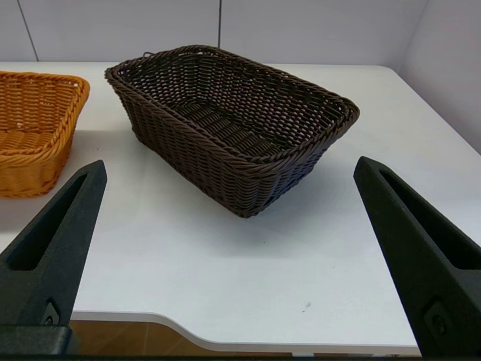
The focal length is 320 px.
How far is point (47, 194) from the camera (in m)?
0.369
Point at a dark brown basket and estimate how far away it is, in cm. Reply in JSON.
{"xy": [229, 91], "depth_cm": 47.3}
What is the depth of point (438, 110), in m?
0.563
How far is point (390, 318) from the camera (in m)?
0.252
